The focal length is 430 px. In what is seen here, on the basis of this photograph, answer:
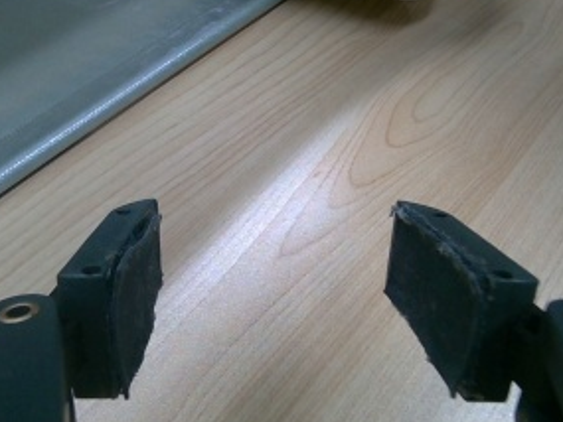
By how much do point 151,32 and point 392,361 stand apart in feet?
0.70

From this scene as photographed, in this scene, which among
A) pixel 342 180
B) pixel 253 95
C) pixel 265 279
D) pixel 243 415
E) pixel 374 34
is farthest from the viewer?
pixel 374 34

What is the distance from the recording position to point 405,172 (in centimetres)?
19.4

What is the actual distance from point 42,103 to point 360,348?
7.46 inches

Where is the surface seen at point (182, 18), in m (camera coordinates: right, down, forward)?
(-0.059, -0.115, 0.250)

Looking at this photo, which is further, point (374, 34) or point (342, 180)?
point (374, 34)

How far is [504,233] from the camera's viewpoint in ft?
0.58

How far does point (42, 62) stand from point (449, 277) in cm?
23.7

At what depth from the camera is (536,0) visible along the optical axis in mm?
271

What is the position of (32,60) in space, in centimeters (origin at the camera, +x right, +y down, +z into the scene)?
(-14.0, -8.5, 22.5)

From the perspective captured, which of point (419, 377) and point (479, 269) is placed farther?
point (419, 377)

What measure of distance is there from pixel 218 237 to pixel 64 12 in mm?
189

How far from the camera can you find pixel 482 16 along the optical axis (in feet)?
0.86

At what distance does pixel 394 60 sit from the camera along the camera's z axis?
237 mm

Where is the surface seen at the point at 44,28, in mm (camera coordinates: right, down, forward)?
(-142, -110, 241)

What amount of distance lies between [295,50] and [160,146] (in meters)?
0.10

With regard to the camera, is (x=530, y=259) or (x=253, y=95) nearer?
(x=530, y=259)

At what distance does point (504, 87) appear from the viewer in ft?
0.74

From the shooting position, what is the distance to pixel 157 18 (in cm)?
25.0

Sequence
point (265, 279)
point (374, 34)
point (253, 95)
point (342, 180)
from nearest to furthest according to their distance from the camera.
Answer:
1. point (265, 279)
2. point (342, 180)
3. point (253, 95)
4. point (374, 34)

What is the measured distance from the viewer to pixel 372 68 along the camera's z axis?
0.23 metres

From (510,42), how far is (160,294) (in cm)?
23.0

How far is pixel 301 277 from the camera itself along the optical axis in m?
0.16
